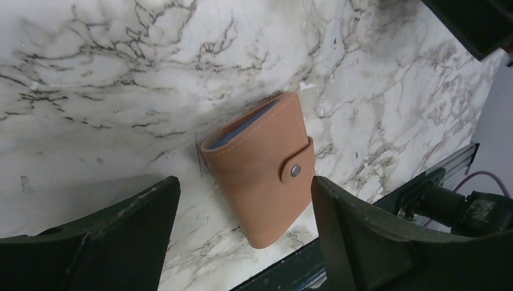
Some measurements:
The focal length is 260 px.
Q1. What is the current distance between the fingertips and the card holder at (257, 151), in cm? No need to be exact. Just the number.
A1. 2

